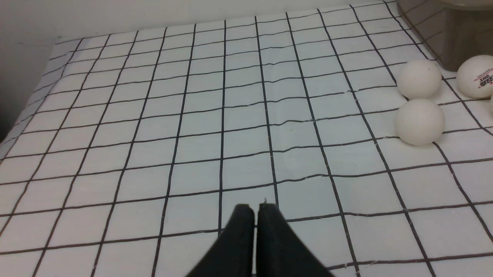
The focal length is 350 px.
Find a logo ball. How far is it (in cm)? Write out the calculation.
Pixel: (478, 76)
Endpoints: (474, 56), (474, 98)
Span in the image = 98 - 56 = 42 px
Actual span ≈ 3.7 cm
Distance from the camera = focal length · actual span / span in the image = 350 · 3.7 / 42 = 30.8 cm
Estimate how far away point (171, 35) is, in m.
0.501
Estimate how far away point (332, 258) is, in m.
0.228
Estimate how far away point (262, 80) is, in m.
0.390
